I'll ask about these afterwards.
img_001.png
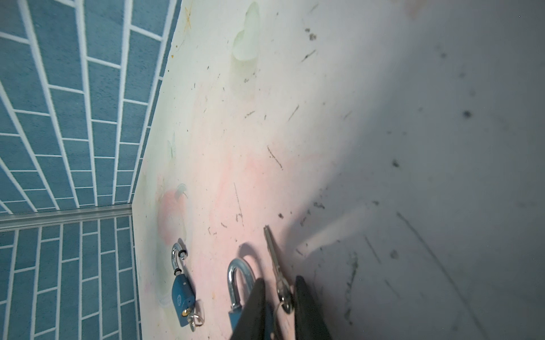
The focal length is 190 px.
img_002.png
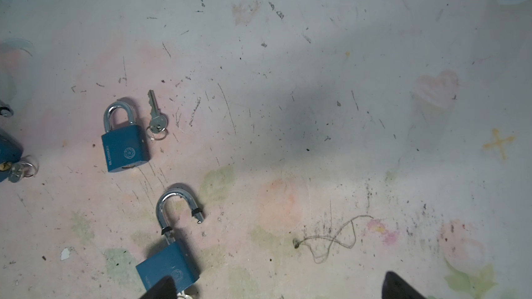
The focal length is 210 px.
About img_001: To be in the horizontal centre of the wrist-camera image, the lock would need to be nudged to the right.
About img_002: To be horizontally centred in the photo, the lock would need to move right.
